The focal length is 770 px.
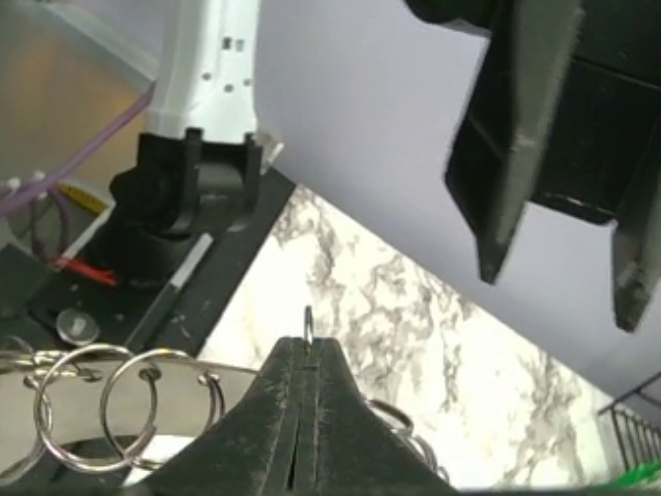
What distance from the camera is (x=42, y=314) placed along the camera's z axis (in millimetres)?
542

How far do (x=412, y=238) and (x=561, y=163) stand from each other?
0.616 meters

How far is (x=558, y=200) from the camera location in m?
0.265

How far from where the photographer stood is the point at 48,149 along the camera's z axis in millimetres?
659

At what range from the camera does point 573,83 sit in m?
0.250

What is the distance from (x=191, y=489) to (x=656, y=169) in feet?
0.588

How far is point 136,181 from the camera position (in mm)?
542

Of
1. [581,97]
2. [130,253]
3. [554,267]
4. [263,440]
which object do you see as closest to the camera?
[263,440]

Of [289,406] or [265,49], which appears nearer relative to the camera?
[289,406]

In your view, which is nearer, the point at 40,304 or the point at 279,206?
the point at 40,304

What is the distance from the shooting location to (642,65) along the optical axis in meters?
0.241

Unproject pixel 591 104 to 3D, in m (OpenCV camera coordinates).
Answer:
(0.085, -0.047, 0.250)

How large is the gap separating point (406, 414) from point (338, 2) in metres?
0.401

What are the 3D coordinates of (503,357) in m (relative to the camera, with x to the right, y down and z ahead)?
(0.186, 0.118, 0.827)

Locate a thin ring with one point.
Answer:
(306,332)

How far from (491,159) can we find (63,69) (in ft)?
1.993

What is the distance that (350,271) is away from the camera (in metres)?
0.782

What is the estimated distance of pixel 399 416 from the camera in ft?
2.191
